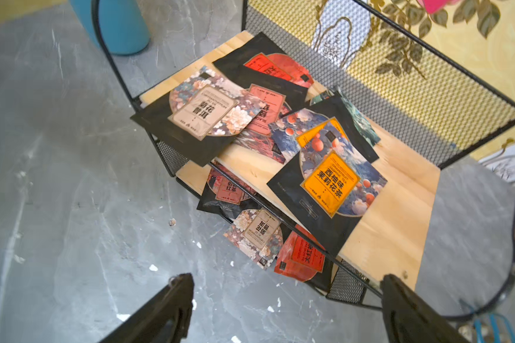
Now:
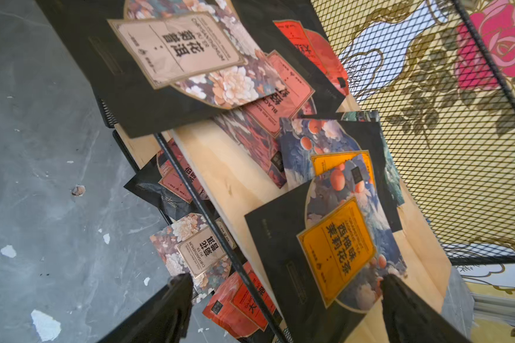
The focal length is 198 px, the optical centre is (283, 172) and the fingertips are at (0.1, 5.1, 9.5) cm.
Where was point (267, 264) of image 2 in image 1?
[288, 205]
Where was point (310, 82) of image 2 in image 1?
[281, 91]
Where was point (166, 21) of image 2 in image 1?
[190, 102]
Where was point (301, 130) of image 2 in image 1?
[284, 125]
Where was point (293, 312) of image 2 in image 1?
[314, 224]
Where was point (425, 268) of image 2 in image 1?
[412, 178]
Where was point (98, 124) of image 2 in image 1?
[166, 177]
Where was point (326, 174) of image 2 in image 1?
[309, 144]
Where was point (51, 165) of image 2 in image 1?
[153, 213]
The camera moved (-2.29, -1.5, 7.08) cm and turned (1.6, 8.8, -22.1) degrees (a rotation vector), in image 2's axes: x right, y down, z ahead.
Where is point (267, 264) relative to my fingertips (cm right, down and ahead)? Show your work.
Same point in image 1: (288, 205)
Lens distortion: small
Without the rotation = (288, 205) rotated by (-1.6, -8.8, 22.1) degrees = (244, 205)
Parallax in y = 205 - 264 = -59 px
Pixels from centre = 205 - 172 = 33 px
Depth = (focal length * move down - pixels from centre * move ahead) / parallax = (198 * (-1.5) - 33 * 7.08) / (-59) = (-297 - 233.64) / (-59) = -530.64 / (-59) = 9.0 cm
Right of the camera ≈ -0.7 cm
Down from the camera ≈ 3.9 cm
Offset = (right, down, depth) - fingertips = (-0.7, 3.9, 9.0) - (0.1, 5.1, 9.5) = (-0.8, -1.2, -0.5) cm
Between the fingers? maybe
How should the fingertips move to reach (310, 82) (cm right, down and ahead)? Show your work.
Same point in image 1: (281, 91)
Lens distortion: small, but non-square pixels can throw off triangulation
Depth by eye ≈ 14.6 cm
Right of the camera ≈ 2.0 cm
Down from the camera ≈ -6.2 cm
Offset = (right, down, depth) - fingertips = (2.0, -6.2, 14.6) - (0.1, 5.1, 9.5) = (1.9, -11.3, 5.1) cm
Between the fingers? no
